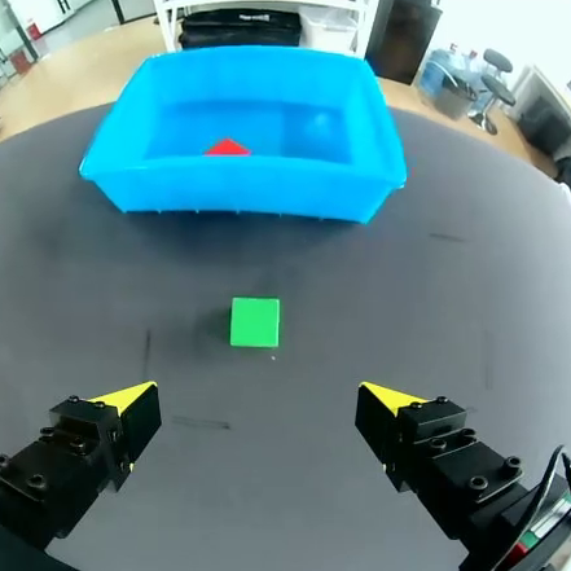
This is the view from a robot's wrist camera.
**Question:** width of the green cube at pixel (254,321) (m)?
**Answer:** 0.031 m

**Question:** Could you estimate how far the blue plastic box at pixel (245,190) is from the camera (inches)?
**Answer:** 7.2 in

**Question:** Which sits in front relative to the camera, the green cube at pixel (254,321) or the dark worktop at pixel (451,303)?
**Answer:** the green cube

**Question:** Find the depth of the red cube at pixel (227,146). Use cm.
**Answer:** 19.6 cm

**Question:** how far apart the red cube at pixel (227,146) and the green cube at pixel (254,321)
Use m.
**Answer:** 0.139 m

